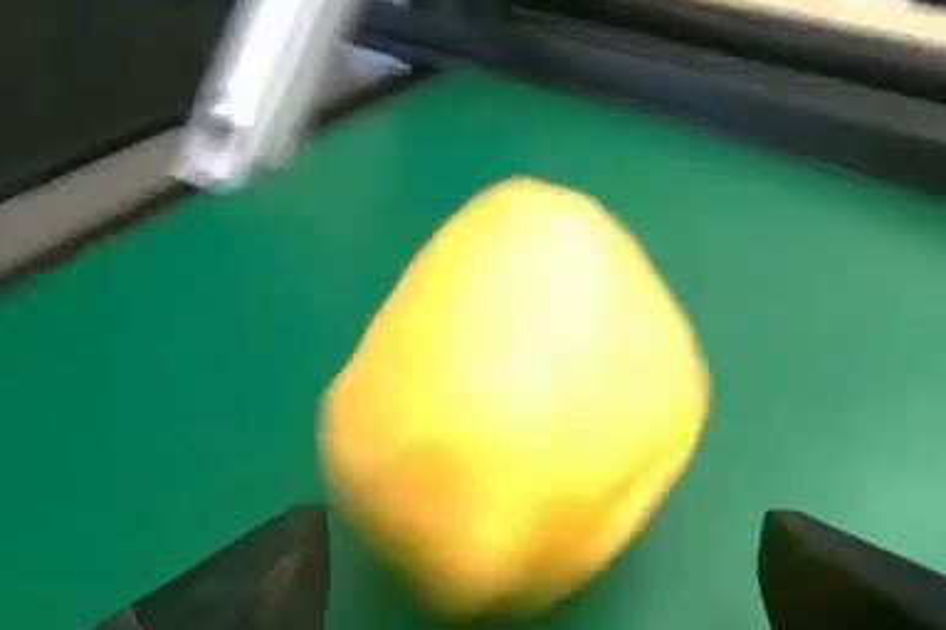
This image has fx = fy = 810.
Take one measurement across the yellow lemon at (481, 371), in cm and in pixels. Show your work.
True span ~ 4.8 cm
Edge pixels: (396, 286), (639, 529)
Apparent span = sqrt((639 - 396)**2 + (529 - 286)**2) = 344 px
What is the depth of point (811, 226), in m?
0.212
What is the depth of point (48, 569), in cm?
12.4
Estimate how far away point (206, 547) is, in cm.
12.8
